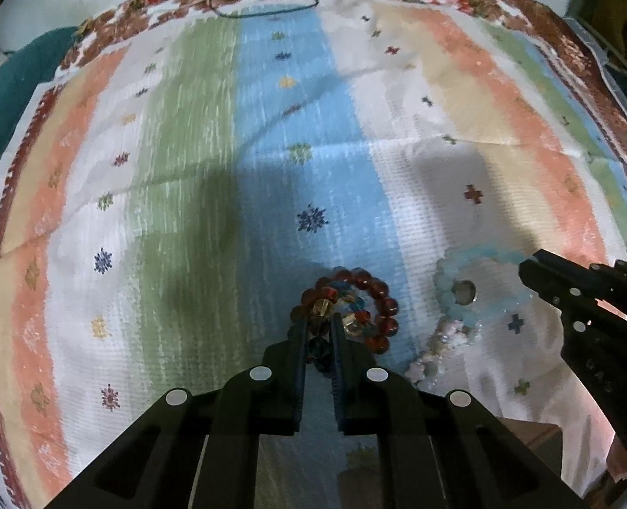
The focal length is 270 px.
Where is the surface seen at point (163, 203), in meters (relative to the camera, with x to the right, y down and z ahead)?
(-0.127, -0.043, 0.202)

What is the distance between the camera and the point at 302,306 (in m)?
0.178

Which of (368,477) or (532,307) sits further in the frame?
(532,307)

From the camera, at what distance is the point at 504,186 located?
20.8 cm

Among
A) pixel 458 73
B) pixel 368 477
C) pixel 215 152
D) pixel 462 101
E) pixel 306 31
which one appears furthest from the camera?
pixel 306 31

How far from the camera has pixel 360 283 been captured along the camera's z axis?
182mm

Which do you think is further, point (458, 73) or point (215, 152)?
point (458, 73)

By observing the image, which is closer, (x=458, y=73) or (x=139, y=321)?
(x=139, y=321)

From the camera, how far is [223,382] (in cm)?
15.8

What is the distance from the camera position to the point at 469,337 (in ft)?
0.552

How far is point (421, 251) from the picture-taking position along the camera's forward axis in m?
0.189

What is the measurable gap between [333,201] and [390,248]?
5.5 cm

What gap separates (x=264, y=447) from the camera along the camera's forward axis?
143mm

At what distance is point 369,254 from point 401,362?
0.079m

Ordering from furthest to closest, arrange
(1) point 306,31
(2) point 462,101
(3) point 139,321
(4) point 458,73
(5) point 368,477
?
1. (1) point 306,31
2. (4) point 458,73
3. (2) point 462,101
4. (3) point 139,321
5. (5) point 368,477

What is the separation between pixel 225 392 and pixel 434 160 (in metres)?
0.232

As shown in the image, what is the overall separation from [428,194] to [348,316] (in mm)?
118

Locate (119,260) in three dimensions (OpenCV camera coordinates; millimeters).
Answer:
(-163, 4, 185)

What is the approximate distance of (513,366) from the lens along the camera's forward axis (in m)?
0.159

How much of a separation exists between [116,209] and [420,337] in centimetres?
27.6

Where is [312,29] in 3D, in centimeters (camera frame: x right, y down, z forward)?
(-0.3, -32.5, 29.1)

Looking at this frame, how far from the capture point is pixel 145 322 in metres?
0.170

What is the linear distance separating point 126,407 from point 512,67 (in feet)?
2.297
